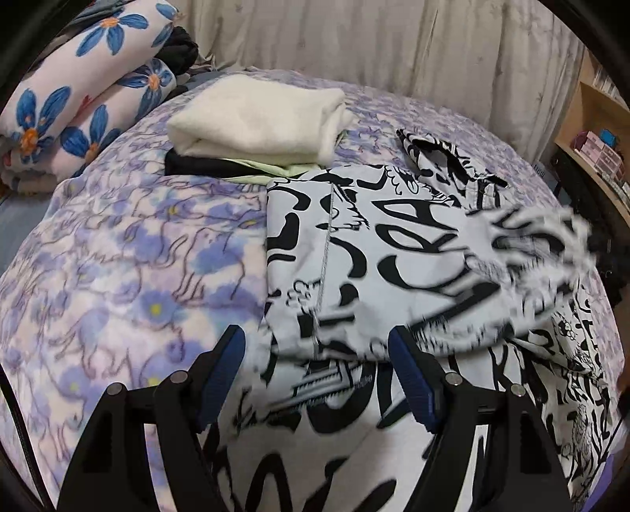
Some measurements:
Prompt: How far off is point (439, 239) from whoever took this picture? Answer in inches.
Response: roughly 10.8 inches

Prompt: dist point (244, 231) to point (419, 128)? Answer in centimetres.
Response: roughly 59.4 centimetres

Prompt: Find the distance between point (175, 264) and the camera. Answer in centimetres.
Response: roughly 21.5 centimetres

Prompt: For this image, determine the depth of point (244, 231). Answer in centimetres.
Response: roughly 25.5 centimetres

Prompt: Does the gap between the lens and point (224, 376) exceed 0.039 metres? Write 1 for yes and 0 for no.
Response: 1

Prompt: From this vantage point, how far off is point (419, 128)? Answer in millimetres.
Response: roughly 555 millimetres

